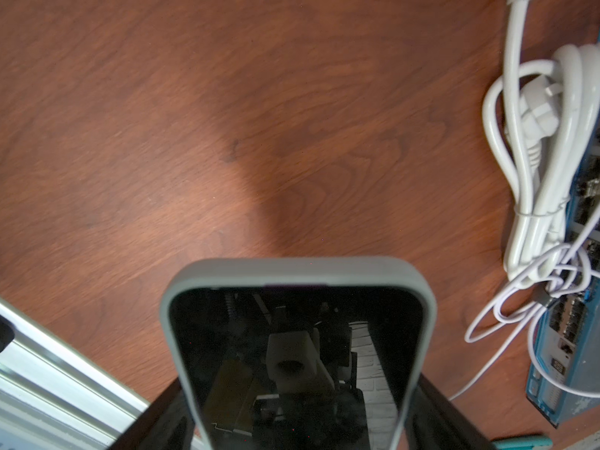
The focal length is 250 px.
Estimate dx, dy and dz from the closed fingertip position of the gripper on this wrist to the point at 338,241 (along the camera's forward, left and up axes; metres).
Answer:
(0.098, -0.028, 0.041)

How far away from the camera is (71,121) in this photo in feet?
0.426

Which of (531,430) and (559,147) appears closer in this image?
(559,147)

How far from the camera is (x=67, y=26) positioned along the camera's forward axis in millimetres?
116

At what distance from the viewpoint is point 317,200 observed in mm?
175

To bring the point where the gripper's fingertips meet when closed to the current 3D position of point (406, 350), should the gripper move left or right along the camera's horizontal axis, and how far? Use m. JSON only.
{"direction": "right", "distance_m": 0.032}

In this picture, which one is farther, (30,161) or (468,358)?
(468,358)

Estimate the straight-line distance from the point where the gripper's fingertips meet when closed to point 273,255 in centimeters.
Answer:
9.8

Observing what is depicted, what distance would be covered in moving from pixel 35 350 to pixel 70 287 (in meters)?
0.058

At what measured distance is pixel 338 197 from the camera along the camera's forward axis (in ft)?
0.580

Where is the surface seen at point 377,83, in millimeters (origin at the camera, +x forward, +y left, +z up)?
(153, -46, 79)

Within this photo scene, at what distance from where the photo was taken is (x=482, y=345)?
29.3 centimetres

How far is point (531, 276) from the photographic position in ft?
0.706

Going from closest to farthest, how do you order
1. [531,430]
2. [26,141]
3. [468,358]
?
[26,141], [468,358], [531,430]

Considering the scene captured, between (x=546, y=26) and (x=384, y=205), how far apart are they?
14.0cm

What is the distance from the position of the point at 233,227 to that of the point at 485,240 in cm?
21.7

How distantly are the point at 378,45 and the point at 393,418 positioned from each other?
170 millimetres

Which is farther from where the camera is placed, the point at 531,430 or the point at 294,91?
the point at 531,430

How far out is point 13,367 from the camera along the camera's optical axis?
17.5 centimetres

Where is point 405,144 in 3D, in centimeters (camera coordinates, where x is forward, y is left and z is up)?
(17.2, -7.1, 5.0)

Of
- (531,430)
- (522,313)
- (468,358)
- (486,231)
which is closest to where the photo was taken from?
(486,231)

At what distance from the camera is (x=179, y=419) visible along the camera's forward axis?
0.073m

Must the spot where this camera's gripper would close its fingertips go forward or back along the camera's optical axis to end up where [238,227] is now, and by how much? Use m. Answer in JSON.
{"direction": "forward", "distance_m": 0.077}

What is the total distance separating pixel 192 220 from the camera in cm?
16.3

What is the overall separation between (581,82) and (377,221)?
0.128m

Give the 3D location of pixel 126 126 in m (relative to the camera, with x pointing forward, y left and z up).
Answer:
(0.136, 0.091, 0.049)

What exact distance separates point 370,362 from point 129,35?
16.7 centimetres
